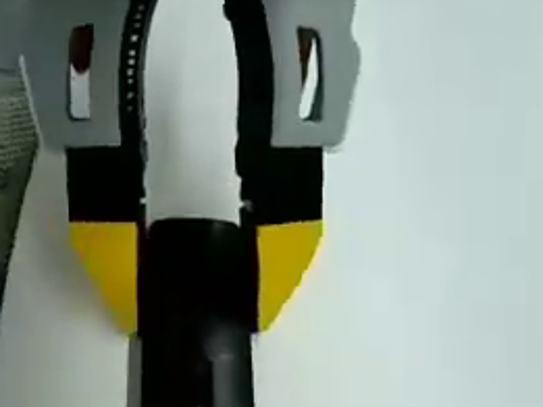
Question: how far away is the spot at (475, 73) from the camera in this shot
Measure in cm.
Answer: ~31.7 cm

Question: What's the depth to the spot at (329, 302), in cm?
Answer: ~17.7 cm

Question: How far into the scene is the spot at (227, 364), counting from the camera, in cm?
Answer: ~14.7 cm

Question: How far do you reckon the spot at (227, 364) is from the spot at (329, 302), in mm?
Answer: ~52 mm

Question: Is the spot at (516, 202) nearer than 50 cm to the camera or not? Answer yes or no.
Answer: yes

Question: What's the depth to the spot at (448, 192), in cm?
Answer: ~22.9 cm

